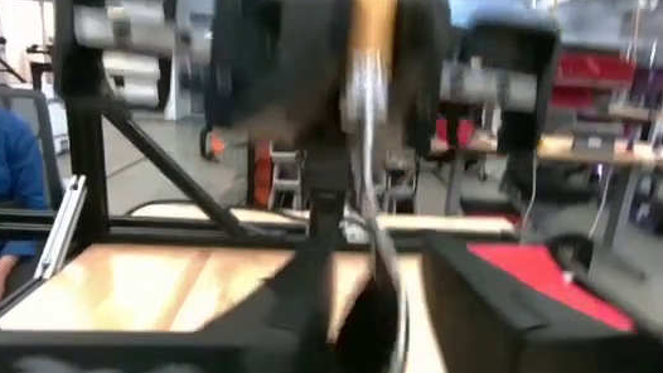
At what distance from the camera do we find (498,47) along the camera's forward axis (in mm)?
150

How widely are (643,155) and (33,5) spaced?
5.350 meters

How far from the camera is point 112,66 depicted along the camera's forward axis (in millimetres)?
138

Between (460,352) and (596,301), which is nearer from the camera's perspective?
(460,352)

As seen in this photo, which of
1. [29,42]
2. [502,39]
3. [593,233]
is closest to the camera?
[502,39]

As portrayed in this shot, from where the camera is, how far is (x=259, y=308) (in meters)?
0.065

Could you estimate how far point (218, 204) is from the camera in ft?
2.057

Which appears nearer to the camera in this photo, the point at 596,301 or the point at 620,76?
the point at 596,301

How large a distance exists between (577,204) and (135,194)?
309.5 centimetres

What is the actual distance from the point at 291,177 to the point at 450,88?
2.117m

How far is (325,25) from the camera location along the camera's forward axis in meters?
0.091

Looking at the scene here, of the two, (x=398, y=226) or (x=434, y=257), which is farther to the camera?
(x=398, y=226)

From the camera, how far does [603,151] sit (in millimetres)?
2218

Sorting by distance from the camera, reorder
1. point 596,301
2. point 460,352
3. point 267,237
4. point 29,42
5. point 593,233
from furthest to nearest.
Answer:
point 29,42 > point 593,233 > point 267,237 > point 596,301 > point 460,352

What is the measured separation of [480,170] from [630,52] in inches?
86.52

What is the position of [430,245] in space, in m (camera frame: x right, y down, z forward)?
(0.023, 0.014, 0.095)

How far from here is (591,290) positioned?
0.534 m

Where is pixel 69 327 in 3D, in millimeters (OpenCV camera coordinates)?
(-274, 147, 430)

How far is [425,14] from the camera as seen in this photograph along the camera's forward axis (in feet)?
0.274

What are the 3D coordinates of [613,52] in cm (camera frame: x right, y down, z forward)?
(309.8, -147.7, 434.1)

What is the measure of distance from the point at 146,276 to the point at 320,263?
52.3 cm

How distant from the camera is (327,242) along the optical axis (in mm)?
97

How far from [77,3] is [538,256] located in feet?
2.064
